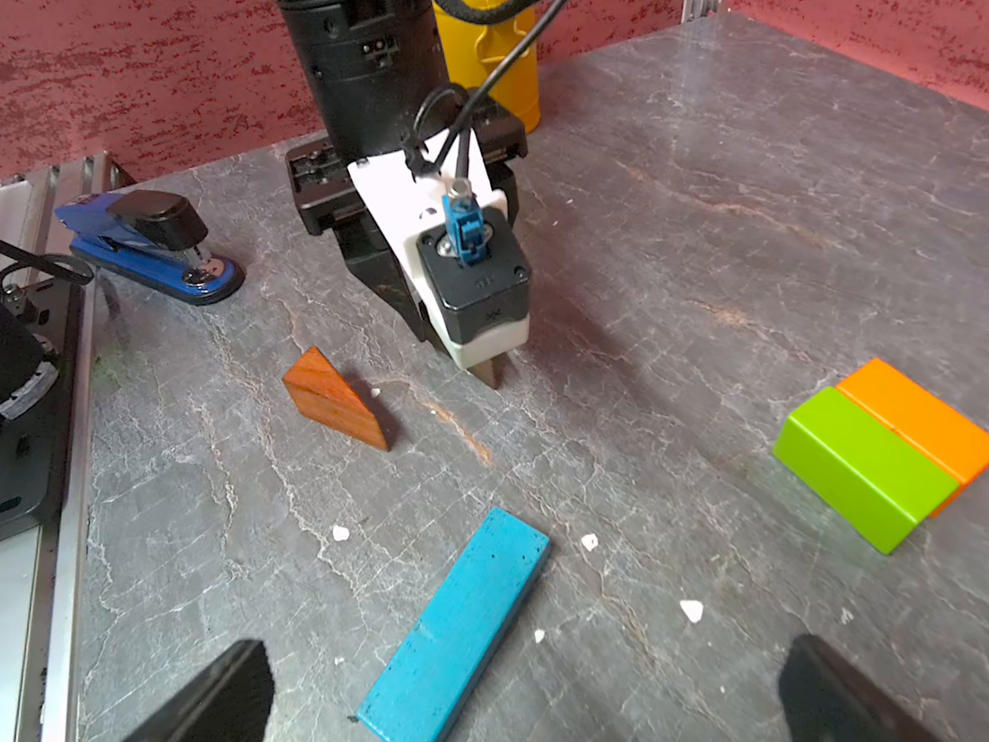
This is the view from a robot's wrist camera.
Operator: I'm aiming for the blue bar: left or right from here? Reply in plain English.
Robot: Left, I think.
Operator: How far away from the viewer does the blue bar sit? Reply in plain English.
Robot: Estimated at 0.203 m.
